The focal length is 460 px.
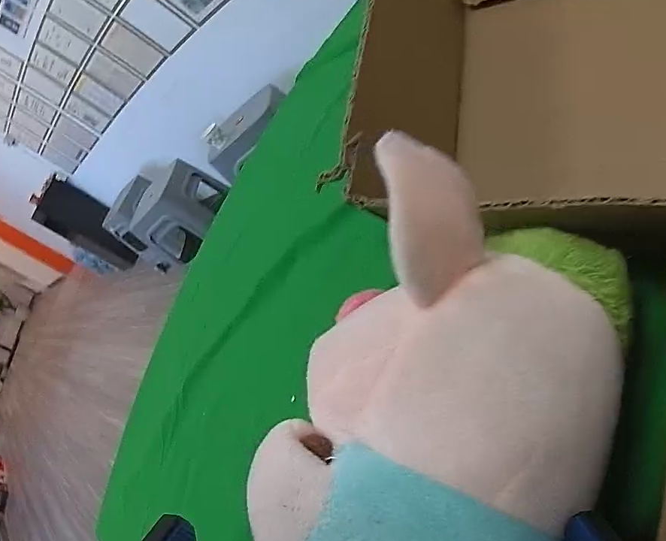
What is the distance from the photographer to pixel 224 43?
134.5 cm

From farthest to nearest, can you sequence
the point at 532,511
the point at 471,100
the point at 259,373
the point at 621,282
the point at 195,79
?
the point at 195,79, the point at 259,373, the point at 471,100, the point at 621,282, the point at 532,511

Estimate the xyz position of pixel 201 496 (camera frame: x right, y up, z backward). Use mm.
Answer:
(-89, -141, -266)

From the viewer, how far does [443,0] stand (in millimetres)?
235

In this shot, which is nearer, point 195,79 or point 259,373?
point 259,373

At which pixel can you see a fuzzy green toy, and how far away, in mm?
(587, 268), 116 mm

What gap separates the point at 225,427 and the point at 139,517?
0.132 meters

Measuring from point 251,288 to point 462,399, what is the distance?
0.853 ft

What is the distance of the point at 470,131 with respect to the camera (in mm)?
218

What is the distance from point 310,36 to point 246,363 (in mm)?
1223

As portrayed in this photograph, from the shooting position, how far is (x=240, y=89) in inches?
60.30

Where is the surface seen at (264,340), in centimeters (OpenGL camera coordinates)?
(-4.4, -4.4, -29.7)

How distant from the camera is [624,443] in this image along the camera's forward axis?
0.126m

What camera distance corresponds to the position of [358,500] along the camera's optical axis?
9.2 centimetres

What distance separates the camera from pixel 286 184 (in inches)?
15.41

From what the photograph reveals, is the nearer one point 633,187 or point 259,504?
point 259,504

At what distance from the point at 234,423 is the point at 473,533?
0.717 ft

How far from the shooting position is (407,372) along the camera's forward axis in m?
0.104
